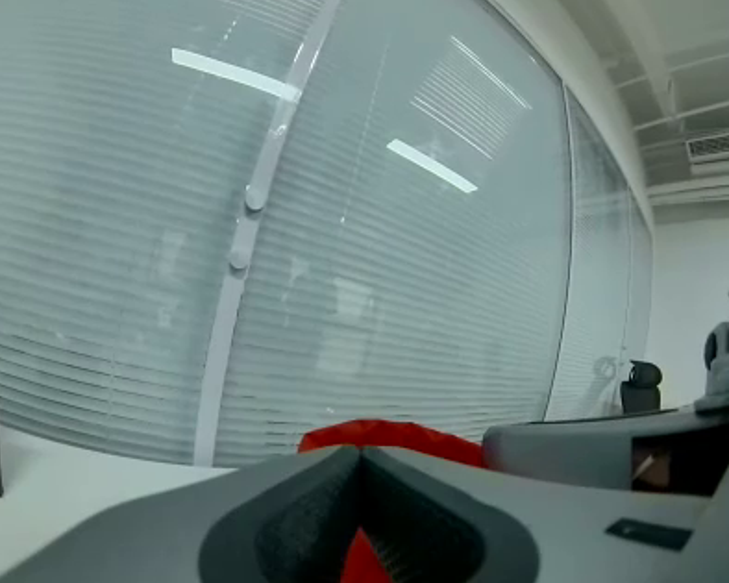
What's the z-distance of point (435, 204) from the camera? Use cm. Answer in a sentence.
The estimated depth of point (435, 204) from the camera is 59.0 cm.
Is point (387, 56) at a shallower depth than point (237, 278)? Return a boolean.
false
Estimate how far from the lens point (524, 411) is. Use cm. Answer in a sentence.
The z-distance from the camera to point (524, 411) is 78.4 cm.
